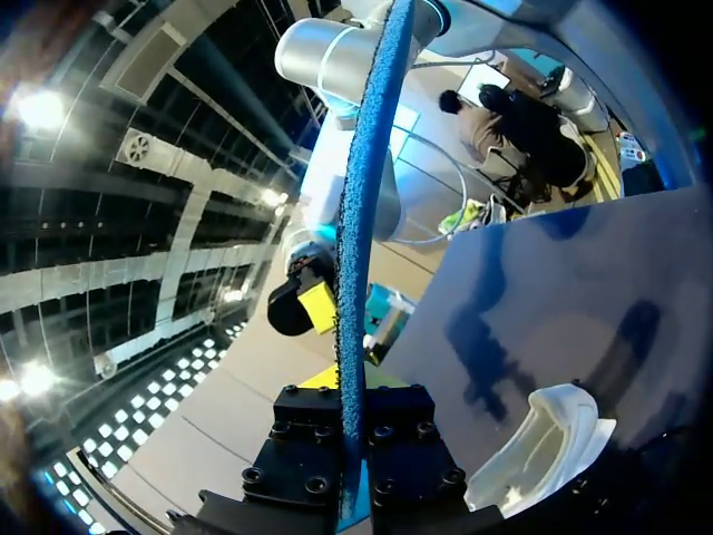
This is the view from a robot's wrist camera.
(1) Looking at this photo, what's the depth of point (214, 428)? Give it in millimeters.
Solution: Relative to the camera, point (214, 428) sits at a depth of 1510 millimeters.
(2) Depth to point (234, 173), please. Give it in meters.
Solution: The z-distance from the camera to point (234, 173) is 4.989 meters.
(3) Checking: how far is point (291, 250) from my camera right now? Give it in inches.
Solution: Point (291, 250) is at a depth of 14.3 inches.
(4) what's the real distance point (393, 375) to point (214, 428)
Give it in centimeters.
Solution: The direct distance between point (393, 375) and point (214, 428) works out to 190.9 centimeters.
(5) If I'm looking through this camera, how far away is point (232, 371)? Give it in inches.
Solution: Seen from the camera, point (232, 371) lies at a depth of 83.7 inches.
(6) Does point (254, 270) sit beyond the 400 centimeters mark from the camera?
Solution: yep
